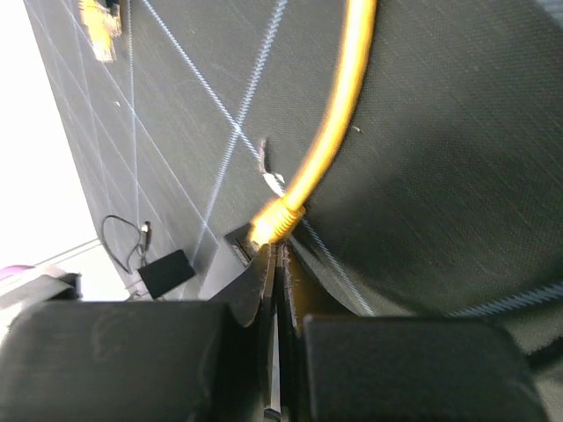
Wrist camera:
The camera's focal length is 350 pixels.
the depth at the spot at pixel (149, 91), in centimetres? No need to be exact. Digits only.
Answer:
22
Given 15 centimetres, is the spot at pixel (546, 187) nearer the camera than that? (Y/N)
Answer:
Y
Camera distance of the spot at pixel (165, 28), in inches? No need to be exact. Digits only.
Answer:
7
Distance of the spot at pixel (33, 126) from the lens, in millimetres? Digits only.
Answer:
615
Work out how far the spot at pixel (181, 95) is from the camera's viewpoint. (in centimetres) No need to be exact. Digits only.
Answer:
19
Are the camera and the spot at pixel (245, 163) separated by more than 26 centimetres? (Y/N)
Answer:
N
